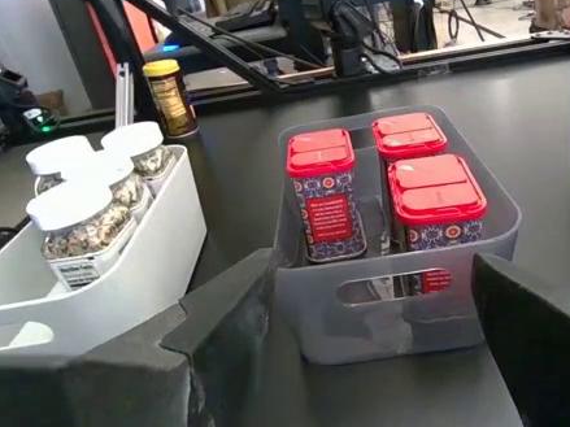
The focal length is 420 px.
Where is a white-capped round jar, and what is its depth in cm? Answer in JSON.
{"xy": [107, 168], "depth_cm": 29.8}
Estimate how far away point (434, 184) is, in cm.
24.6
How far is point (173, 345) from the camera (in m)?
0.060
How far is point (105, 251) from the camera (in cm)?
25.2
